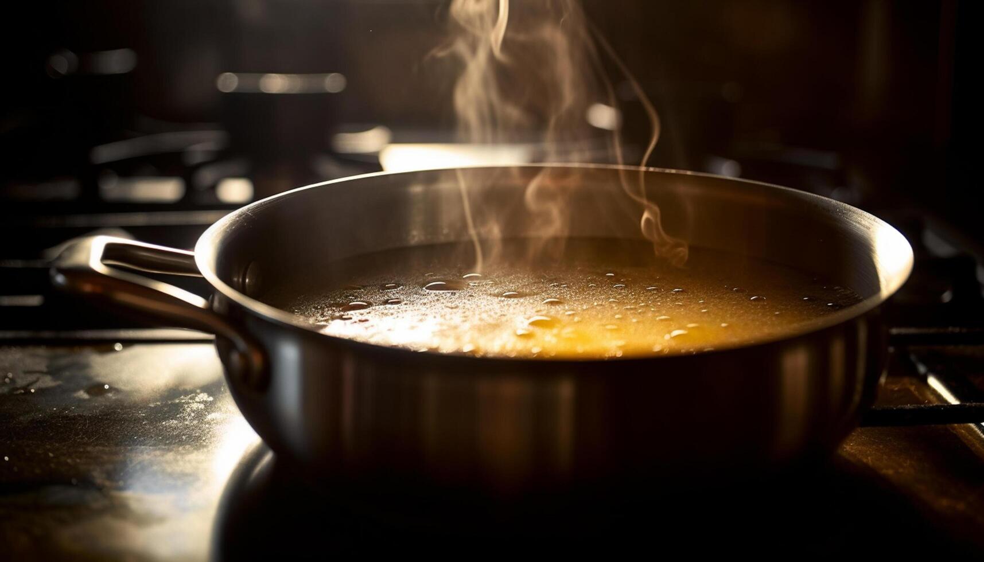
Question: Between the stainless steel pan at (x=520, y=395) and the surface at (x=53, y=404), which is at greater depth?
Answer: surface at (x=53, y=404)

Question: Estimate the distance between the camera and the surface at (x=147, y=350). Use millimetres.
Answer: 643

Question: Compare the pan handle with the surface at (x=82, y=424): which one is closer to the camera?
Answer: pan handle

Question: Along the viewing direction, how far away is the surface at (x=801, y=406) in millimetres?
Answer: 442

